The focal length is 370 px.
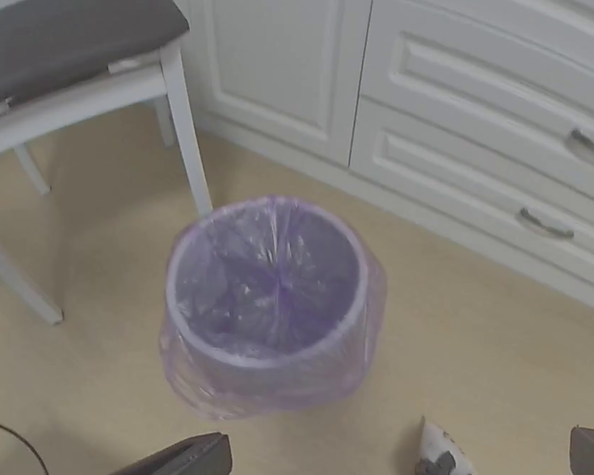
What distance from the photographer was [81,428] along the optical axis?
53.6cm

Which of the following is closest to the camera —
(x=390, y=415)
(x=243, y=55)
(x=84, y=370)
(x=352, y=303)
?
(x=352, y=303)

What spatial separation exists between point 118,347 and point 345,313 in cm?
44.5

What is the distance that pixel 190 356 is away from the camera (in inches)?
16.30

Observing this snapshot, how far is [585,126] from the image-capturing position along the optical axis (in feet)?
1.34

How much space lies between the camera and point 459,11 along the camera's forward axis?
1.395 ft

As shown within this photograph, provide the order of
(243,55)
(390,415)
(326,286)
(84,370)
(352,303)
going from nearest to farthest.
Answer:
1. (352,303)
2. (326,286)
3. (390,415)
4. (84,370)
5. (243,55)

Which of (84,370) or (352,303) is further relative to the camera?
(84,370)

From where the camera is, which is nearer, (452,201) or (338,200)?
(452,201)

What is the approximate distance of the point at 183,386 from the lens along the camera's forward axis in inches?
18.36

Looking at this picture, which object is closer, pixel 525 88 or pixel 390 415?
pixel 525 88

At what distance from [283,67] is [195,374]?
1.792 ft

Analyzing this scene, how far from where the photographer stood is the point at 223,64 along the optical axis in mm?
764

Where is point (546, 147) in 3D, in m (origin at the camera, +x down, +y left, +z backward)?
(-0.143, -0.369, -0.467)

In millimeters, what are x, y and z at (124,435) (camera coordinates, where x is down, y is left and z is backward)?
(299, 283, -531)

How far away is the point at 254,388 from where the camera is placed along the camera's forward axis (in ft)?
1.22

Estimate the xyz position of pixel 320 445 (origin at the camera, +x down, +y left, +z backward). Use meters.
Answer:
(0.311, -0.024, -0.514)

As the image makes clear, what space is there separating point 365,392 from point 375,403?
0.079ft

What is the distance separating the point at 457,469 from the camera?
1.206 feet

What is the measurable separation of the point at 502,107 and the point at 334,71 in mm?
294

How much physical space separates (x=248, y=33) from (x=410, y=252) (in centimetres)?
53.5

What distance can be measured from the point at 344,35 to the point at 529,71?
0.29m

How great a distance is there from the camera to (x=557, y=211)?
20.80 inches
